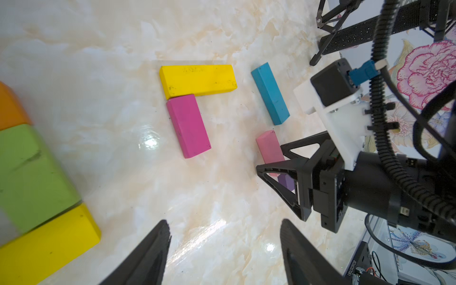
<question>What's the camera depth reading for the yellow block at (197, 78)? [m] Roughly is fine.</question>
<answer>about 0.18 metres</answer>
<question>Not the length, the width: how wide is the teal block at (270, 93)? [m] Roughly is fine.</question>
<answer>about 0.03 metres</answer>
<question>Checking: how far is the magenta block at (188, 126) from my camera right now? [m] Roughly is fine.</question>
<answer>about 0.17 metres</answer>
<question>What length does the teal block at (270, 93) have? [m] Roughly is fine.</question>
<answer>about 0.09 metres</answer>
<question>Camera-to-teal block at (270, 93) range? [m] Roughly is fine.</question>
<answer>about 0.24 metres</answer>
